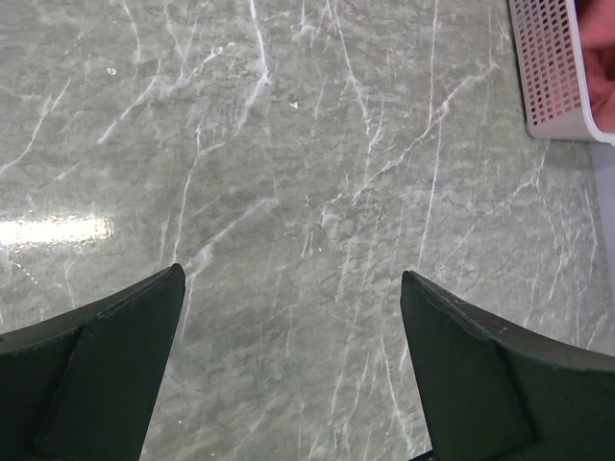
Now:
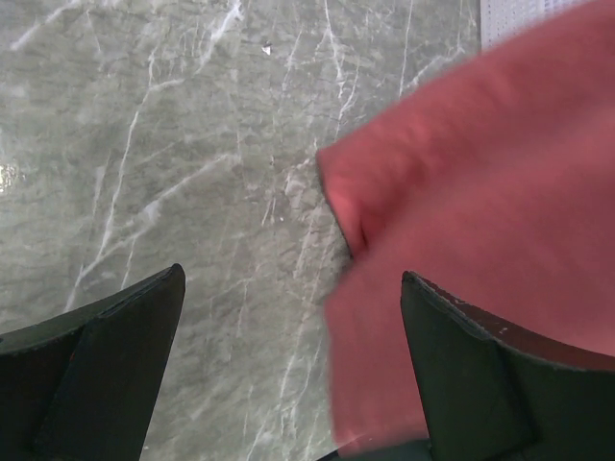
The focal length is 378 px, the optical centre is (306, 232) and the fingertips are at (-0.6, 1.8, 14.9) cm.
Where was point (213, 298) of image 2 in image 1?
[262, 323]
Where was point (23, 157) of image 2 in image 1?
[109, 221]
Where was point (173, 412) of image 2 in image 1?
[234, 424]
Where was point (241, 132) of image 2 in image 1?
[277, 178]
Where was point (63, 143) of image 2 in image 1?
[136, 207]
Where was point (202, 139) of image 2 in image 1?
[244, 188]
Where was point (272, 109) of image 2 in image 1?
[303, 155]
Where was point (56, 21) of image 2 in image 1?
[127, 116]
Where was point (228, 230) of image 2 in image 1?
[271, 264]
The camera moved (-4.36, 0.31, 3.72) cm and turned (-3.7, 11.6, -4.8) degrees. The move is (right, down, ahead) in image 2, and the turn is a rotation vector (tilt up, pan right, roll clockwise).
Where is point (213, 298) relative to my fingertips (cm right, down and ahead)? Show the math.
Same point in image 1: (262, 323)
Lens distortion: small
Without the rotation = (262, 323) rotated by (3.7, -11.6, 4.8) degrees = (176, 294)
Shift in x = 176 - 213 = -37 px
Pixels from centre = 176 - 306 = -130 px
Depth = (focal length · move right - pixels from centre · move ahead) / shift = (378 · (-4.36) - (-130) · 3.72) / (-37) = (-1648.08 - (-483.6)) / (-37) = -1164.48 / (-37) = 31.5 cm
Right of the camera = (x - centre x) · depth / focal length = (213 - 306) · 31.5 / 378 = -7.8 cm
Down from the camera = (y - centre y) · depth / focal length = (298 - 232) · 31.5 / 378 = 5.5 cm
From the fingertips = (right, down, depth) - fingertips = (-7.8, 5.5, 31.5) - (-0.6, 1.8, 14.9) = (-7.2, 3.7, 16.6) cm
If I closed now, would that point be between the fingertips? no
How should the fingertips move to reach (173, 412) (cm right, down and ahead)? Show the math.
Same point in image 1: (234, 424)
Lens distortion: small
Without the rotation = (234, 424) rotated by (3.7, -11.6, 4.8) degrees = (138, 395)
Shift in x = 138 - 173 = -35 px
Pixels from centre = 138 - 306 = -168 px
Depth = (focal length · move right - pixels from centre · move ahead) / shift = (378 · (-4.36) - (-168) · 3.72) / (-35) = (-1648.08 - (-624.96)) / (-35) = -1023.12 / (-35) = 29.2 cm
Right of the camera ≈ -10.4 cm
Down from the camera ≈ 14.0 cm
From the fingertips = (right, down, depth) - fingertips = (-10.4, 14.0, 29.2) - (-0.6, 1.8, 14.9) = (-9.8, 12.2, 14.3) cm
If I closed now, would that point be between the fingertips? no
